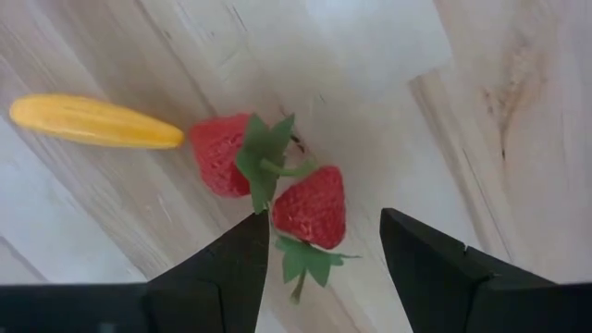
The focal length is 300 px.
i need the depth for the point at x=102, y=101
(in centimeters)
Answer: 12.3 centimeters
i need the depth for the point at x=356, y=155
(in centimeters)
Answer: 13.4 centimeters
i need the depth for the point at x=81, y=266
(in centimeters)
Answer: 14.8 centimeters
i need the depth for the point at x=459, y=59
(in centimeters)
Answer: 12.2 centimeters
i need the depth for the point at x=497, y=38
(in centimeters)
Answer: 12.0 centimeters
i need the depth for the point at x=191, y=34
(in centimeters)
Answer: 11.6 centimeters
